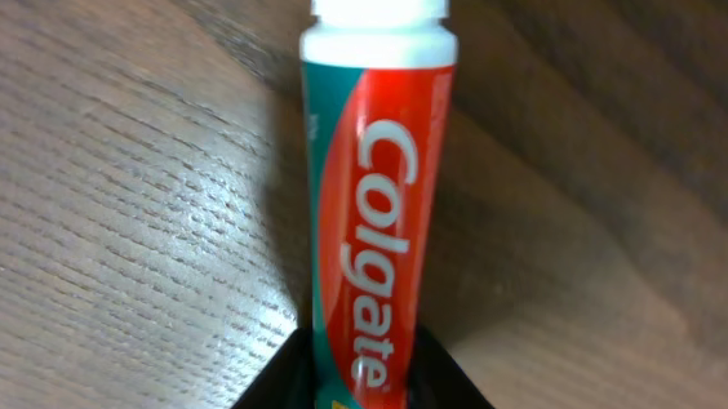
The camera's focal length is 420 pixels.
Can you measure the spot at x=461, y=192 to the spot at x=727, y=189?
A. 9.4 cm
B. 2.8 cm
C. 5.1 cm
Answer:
C
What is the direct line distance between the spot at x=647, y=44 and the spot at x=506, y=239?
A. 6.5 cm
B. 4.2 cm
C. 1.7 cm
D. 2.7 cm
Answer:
B
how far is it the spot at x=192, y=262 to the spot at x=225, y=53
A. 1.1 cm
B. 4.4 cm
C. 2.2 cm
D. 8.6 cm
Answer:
B
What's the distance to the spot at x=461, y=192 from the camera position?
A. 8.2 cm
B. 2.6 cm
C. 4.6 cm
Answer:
A
